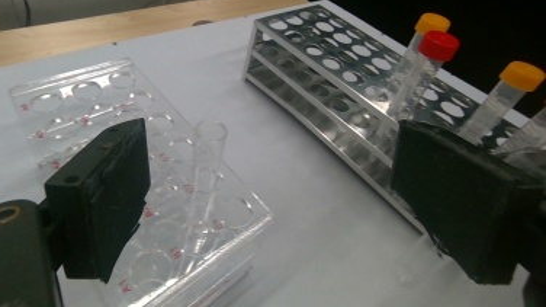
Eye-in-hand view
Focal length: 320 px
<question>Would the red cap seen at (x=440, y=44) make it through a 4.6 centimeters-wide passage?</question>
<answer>Yes.</answer>
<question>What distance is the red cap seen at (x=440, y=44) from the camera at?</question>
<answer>About 19.5 centimeters from the camera.</answer>
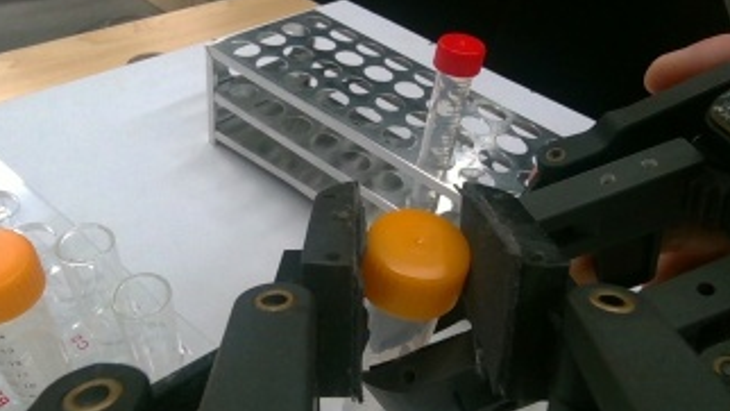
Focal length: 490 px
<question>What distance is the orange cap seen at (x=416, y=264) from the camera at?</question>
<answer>About 9.0 centimeters from the camera.</answer>
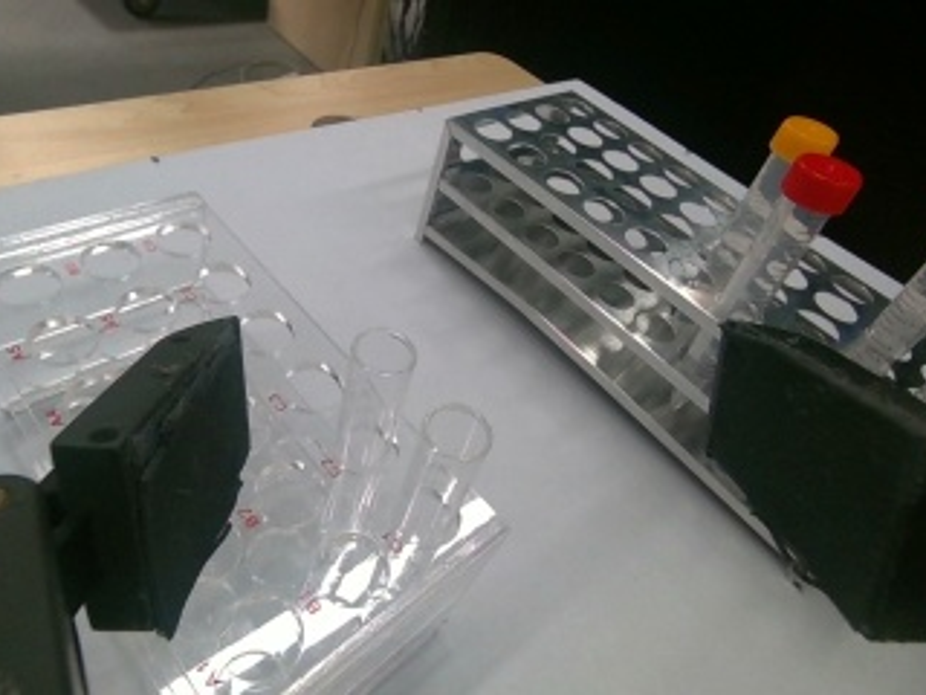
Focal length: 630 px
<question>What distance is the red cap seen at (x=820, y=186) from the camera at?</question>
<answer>About 19.8 centimeters from the camera.</answer>
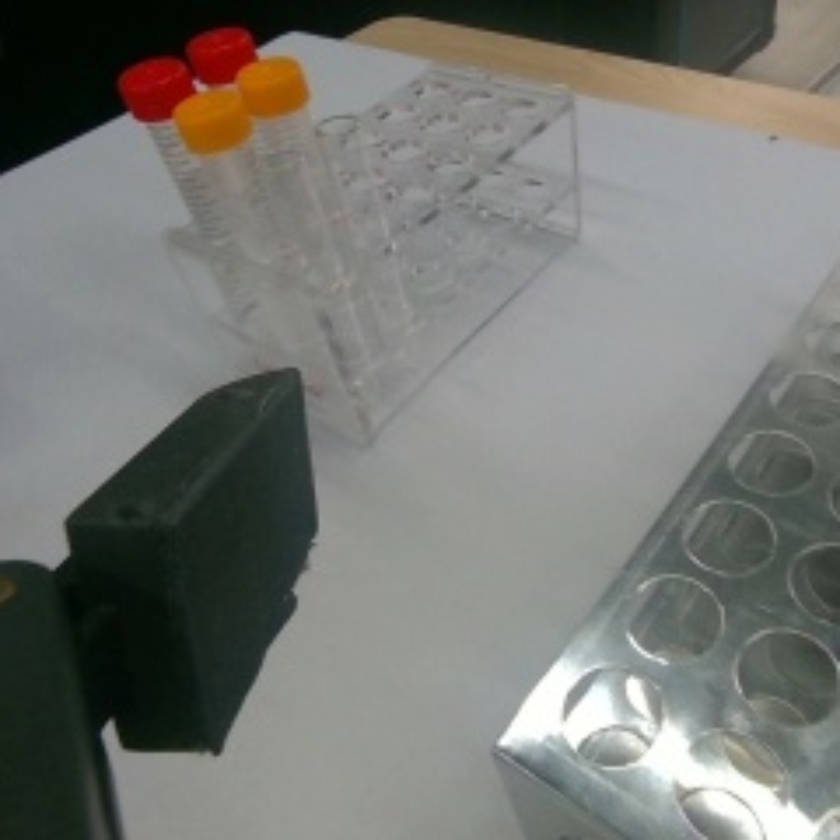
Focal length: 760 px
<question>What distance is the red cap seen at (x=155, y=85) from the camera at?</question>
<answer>About 22.8 centimeters from the camera.</answer>
